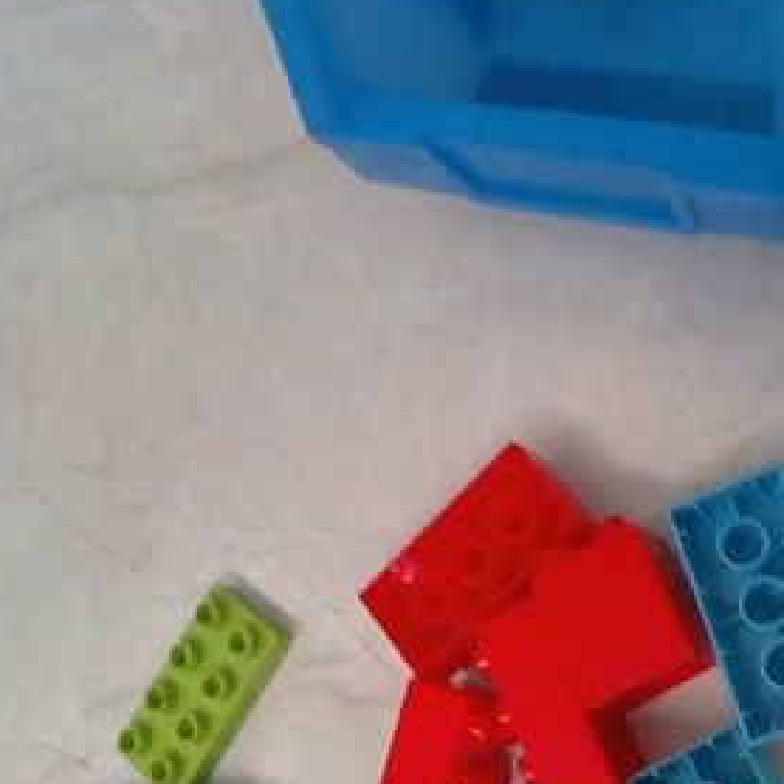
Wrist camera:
Prompt: Figure out the length of the red lego near column 517, row 517. (in cm)
Response: Probably 6.5 centimetres.

Prompt: i need the depth for the red lego near column 517, row 517
(in cm)
Response: Estimated at 30.5 centimetres.

